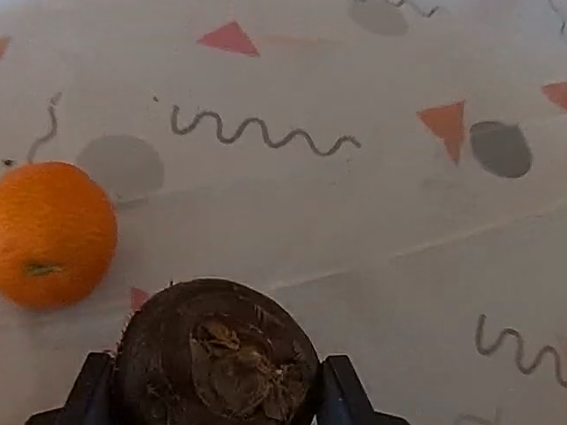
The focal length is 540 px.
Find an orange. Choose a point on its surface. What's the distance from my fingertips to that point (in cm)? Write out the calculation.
Where the fingertips would meet: pixel (214, 365), depth ≈ 13.1 cm
Orange: pixel (45, 234), depth ≈ 12.5 cm
Ahead = object depth - fingertip depth = 12.5 - 13.1 = -0.6 cm
Right of the fingertips ≈ -4.1 cm
Down from the fingertips ≈ -3.3 cm
Distance = √(ahead² + right² + down²) = √((-0.6)² + (-4.1)² + (-3.3)²) = 5.3 cm
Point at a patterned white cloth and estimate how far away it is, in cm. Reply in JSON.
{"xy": [395, 229], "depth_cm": 17.1}
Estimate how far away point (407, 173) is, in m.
0.18
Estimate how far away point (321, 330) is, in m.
0.15
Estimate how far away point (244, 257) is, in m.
0.16
